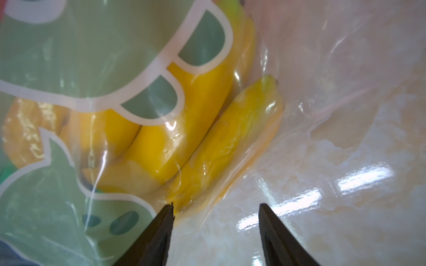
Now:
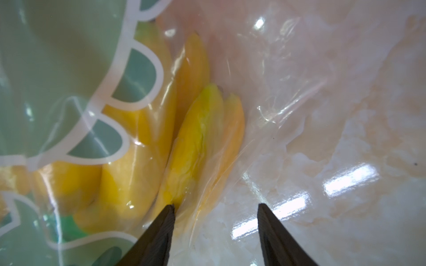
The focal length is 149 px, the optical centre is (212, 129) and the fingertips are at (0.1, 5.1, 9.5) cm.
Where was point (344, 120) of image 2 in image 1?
[378, 106]
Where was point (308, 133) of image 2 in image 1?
[336, 119]
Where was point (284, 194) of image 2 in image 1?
[305, 181]
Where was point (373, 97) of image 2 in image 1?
[414, 81]
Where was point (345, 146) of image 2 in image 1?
[376, 133]
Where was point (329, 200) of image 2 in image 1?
[354, 188]
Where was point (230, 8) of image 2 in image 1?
out of view
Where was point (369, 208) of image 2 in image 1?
[399, 198]
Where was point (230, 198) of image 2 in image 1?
[248, 184]
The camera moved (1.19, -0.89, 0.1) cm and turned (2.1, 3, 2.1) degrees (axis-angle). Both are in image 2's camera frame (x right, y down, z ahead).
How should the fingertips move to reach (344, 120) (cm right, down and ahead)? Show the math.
Same point in image 1: (378, 106)
Lens distortion: small
Corrected for the turn = (378, 106) rotated by (-2.1, -3, -2.1) degrees = (360, 107)
Parallax in x = 360 - 344 = 16 px
Pixels from centre = 360 - 212 = 148 px
Depth = (focal length * move right - pixels from centre * move ahead) / parallax = (149 * 1.19 - 148 * 0.1) / 16 = (177.31 - 14.8) / 16 = 162.51 / 16 = 10.2 cm
Right of the camera = (x - centre x) * depth / focal length = (344 - 212) * 10.2 / 149 = 9.0 cm
Down from the camera = (y - centre y) * depth / focal length = (120 - 129) * 10.2 / 149 = -0.6 cm
Offset = (right, down, depth) - fingertips = (9.0, -0.6, 10.2) - (0.1, 5.1, 9.5) = (8.9, -5.7, 0.7) cm
Between the fingers? no
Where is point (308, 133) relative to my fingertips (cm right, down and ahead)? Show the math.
Same point in image 1: (336, 119)
Lens distortion: small
Corrected for the turn = (336, 119) rotated by (-2.1, -3, -2.1) degrees = (323, 121)
Parallax in x = 323 - 308 = 15 px
Pixels from centre = 323 - 212 = 111 px
Depth = (focal length * move right - pixels from centre * move ahead) / parallax = (149 * 1.19 - 111 * 0.1) / 15 = (177.31 - 11.1) / 15 = 166.21 / 15 = 11.1 cm
Right of the camera = (x - centre x) * depth / focal length = (308 - 212) * 11.1 / 149 = 7.2 cm
Down from the camera = (y - centre y) * depth / focal length = (133 - 129) * 11.1 / 149 = 0.3 cm
Offset = (right, down, depth) - fingertips = (7.2, 0.3, 11.1) - (0.1, 5.1, 9.5) = (7.1, -4.8, 1.6) cm
Between the fingers? no
